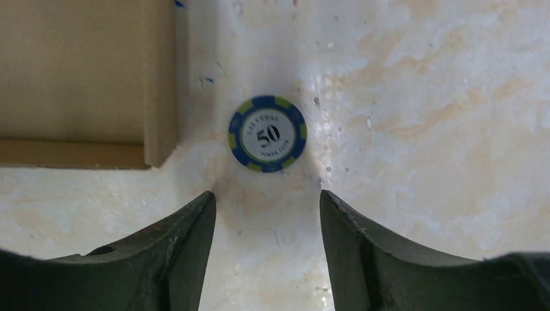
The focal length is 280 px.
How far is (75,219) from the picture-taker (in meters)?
0.150

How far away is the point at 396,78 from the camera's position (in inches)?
5.51

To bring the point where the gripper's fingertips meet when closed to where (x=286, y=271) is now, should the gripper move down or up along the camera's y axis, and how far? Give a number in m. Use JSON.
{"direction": "down", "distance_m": 0.049}

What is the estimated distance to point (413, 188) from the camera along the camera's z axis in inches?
6.30

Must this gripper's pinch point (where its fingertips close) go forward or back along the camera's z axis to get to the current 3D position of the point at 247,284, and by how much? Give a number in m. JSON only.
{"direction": "forward", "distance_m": 0.023}

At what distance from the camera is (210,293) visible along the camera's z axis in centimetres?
17.1

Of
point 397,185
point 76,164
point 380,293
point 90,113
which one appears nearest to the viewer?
point 380,293

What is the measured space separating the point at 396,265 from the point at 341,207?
2.23 inches

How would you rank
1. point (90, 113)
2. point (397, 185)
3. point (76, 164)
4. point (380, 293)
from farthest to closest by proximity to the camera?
point (397, 185) > point (90, 113) > point (76, 164) > point (380, 293)

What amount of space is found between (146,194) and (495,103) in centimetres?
19.2

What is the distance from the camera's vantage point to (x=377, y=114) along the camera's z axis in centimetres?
14.5

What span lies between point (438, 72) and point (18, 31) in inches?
7.64

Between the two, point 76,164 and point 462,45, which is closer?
point 76,164

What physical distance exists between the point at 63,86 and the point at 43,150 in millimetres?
30

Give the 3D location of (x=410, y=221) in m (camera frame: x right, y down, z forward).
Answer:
(0.081, 0.038, 0.167)

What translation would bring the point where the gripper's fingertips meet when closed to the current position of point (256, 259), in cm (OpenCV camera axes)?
(-0.7, 4.0, 1.8)

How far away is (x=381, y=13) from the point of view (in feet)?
0.427

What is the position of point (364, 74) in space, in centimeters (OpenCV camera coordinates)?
(4.4, -4.1, 13.8)

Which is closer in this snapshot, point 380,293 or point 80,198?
point 380,293

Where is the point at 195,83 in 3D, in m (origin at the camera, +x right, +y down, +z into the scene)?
(-0.038, -0.035, 0.133)

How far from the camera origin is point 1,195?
0.142 meters

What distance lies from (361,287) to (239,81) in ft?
0.331

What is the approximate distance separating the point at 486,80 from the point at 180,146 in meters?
0.161

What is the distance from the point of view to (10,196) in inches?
5.63

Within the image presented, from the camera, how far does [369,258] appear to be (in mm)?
74

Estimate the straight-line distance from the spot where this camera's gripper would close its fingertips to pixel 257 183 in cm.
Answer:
0.9

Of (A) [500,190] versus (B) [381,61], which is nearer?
(B) [381,61]
